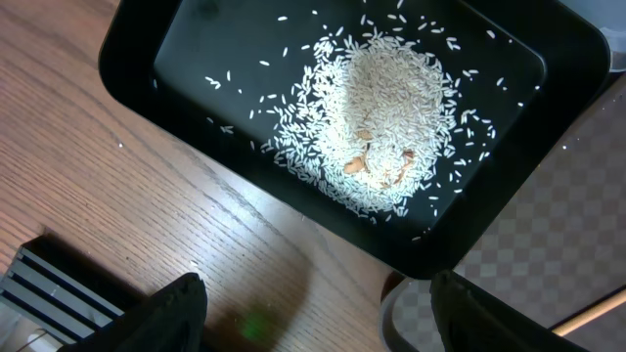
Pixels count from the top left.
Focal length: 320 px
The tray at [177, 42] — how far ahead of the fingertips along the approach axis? Approximately 18 cm.
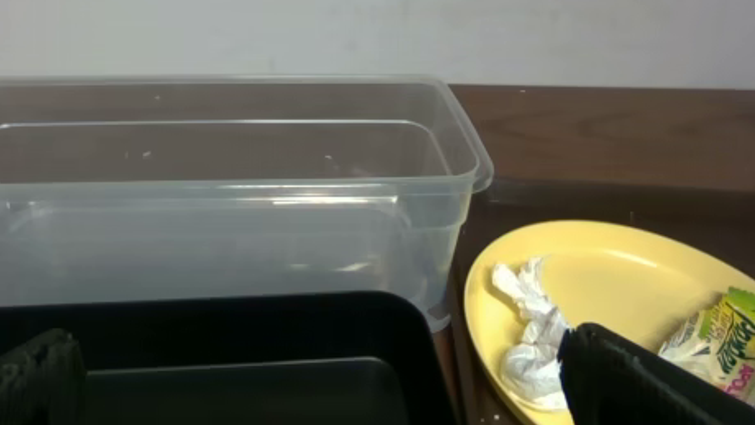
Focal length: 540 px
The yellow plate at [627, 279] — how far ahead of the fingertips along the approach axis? Approximately 20 cm.
